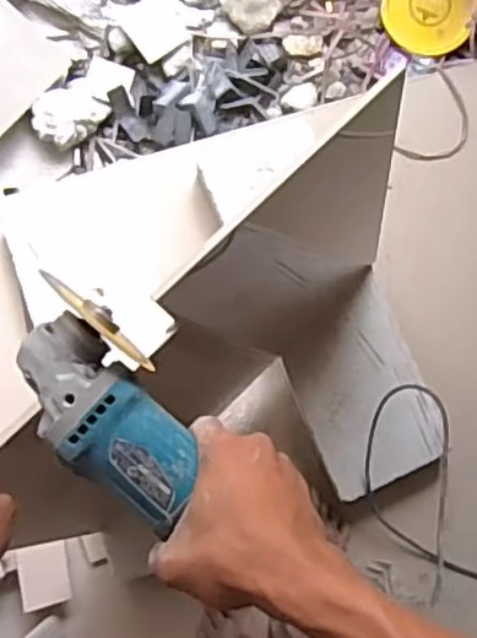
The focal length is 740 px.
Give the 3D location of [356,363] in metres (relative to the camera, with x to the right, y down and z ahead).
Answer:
(0.186, 0.070, 1.164)

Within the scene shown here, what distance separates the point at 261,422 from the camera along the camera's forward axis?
3.966ft

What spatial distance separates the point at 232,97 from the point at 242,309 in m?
0.389

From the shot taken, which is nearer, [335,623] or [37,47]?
[335,623]

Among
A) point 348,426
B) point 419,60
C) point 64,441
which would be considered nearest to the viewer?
point 64,441

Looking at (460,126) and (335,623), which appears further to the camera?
(460,126)

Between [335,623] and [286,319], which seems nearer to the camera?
[335,623]

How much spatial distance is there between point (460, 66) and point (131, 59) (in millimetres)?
584

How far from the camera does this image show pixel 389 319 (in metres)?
1.167

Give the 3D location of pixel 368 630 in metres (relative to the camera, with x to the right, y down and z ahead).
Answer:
(0.070, 0.164, 0.402)

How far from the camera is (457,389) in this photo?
127.0 cm

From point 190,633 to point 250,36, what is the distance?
101.4cm

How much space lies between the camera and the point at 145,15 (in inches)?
51.52

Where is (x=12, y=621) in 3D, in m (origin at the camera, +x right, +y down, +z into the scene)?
(-0.327, 0.441, 1.172)

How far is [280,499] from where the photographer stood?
1.518ft

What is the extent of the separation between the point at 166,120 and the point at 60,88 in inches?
7.09

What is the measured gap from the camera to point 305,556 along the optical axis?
17.10 inches

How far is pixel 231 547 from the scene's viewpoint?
0.445m

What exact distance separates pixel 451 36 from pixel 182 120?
1.674 feet

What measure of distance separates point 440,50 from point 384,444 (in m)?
0.711

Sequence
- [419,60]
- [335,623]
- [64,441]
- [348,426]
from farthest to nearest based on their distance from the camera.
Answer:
1. [419,60]
2. [348,426]
3. [64,441]
4. [335,623]

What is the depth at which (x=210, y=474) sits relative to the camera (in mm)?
472

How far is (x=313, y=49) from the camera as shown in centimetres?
133.4
